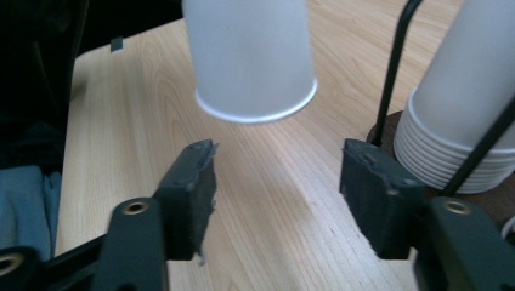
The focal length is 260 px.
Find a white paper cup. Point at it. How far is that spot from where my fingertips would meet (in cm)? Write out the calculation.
Where the fingertips would meet: pixel (277, 165), depth ≈ 11.2 cm
White paper cup: pixel (247, 34), depth ≈ 11.8 cm
Ahead = object depth - fingertip depth = 11.8 - 11.2 = 0.6 cm
Right of the fingertips ≈ -1.3 cm
Down from the fingertips ≈ -5.8 cm
Distance = √(ahead² + right² + down²) = √(0.6² + (-1.3)² + (-5.8)²) = 6.0 cm
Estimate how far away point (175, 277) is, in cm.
18.8
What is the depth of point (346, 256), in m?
0.179
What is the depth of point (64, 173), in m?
0.273
